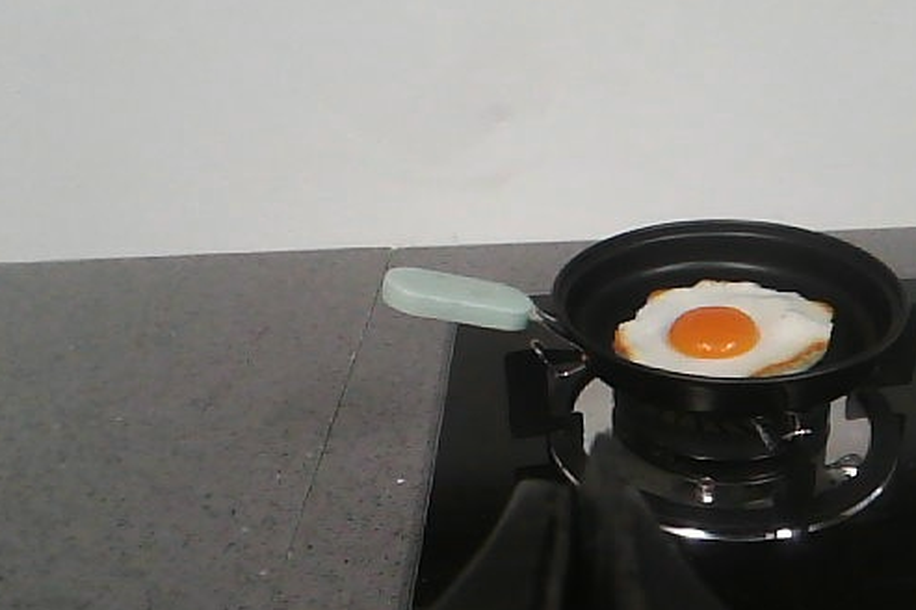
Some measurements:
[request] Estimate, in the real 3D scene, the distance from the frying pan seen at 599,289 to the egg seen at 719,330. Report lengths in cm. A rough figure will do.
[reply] 8 centimetres.
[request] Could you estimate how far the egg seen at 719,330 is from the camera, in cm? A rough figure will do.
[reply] 42 centimetres.
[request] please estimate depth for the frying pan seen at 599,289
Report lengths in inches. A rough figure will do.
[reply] 19 inches.
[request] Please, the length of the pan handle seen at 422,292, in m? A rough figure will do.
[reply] 0.06 metres.
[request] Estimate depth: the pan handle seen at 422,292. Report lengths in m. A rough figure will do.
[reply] 0.38 metres.
